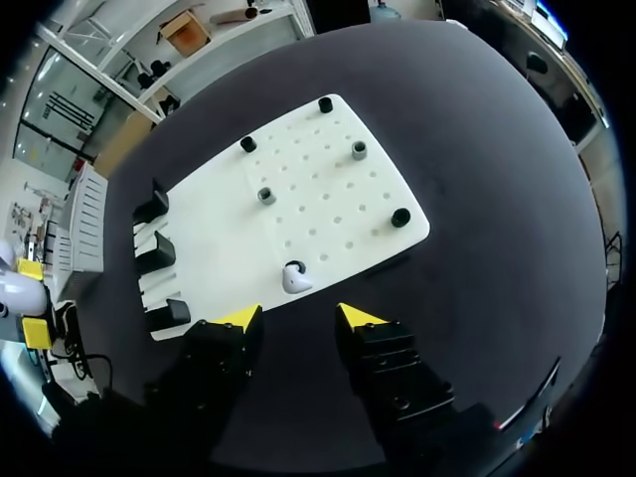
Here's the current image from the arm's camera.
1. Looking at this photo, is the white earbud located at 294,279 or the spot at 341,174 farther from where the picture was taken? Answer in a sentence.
The farther one is the spot at 341,174.
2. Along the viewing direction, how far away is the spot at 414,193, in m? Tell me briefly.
About 0.146m.
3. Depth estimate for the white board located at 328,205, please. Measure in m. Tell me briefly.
Somewhere near 0.157m.
